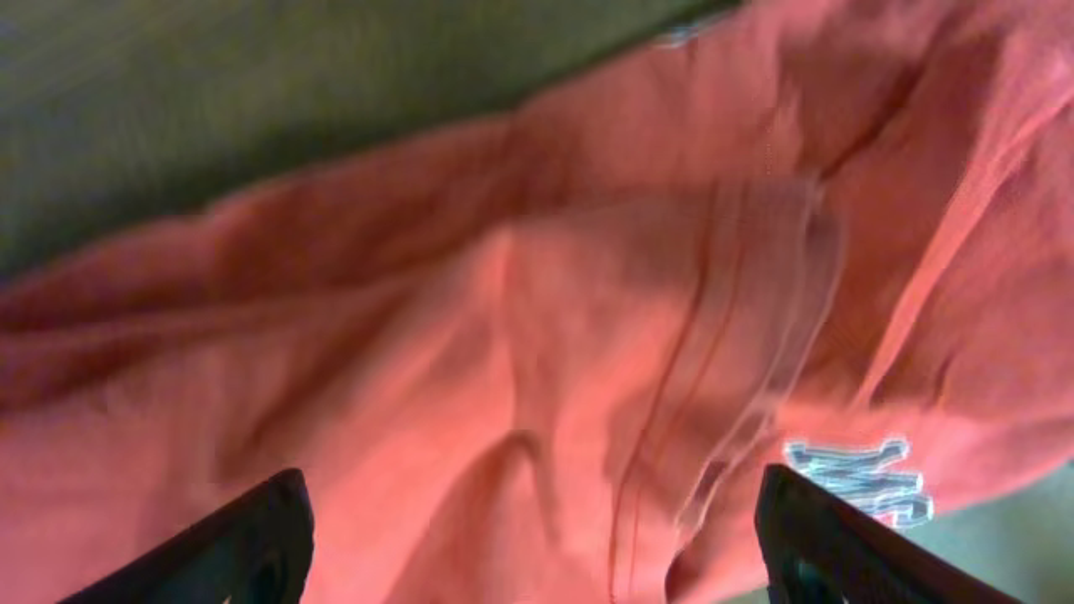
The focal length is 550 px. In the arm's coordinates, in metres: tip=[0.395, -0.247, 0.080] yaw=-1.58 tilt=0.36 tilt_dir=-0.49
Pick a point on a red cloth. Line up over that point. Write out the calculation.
Red cloth: at (494, 321)
Where the gripper would land: (494, 385)
Offset right in the image ≈ 0.000 m
Offset up in the image ≈ 0.019 m
Image right, in the arm's axes = (cos(yaw), sin(yaw)) = (cos(-1.58), sin(-1.58)) = (-0.009, -1.000)
Image up, in the arm's axes = (-sin(yaw), cos(yaw)) = (1.000, -0.009)
Move = offset right * image right + offset up * image up = 0.000 * (-0.009, -1.000) + 0.019 * (1.000, -0.009) = (0.019, 0.000) m
Goal = tip + move = (0.395, -0.247) + (0.019, 0.000) = (0.414, -0.247) m
Length of the move = sqrt(0.019^2 + 0.000^2) = 0.019 m
Lined up before moving (within 0.02 m)? 0.019 < 0.02, so yes
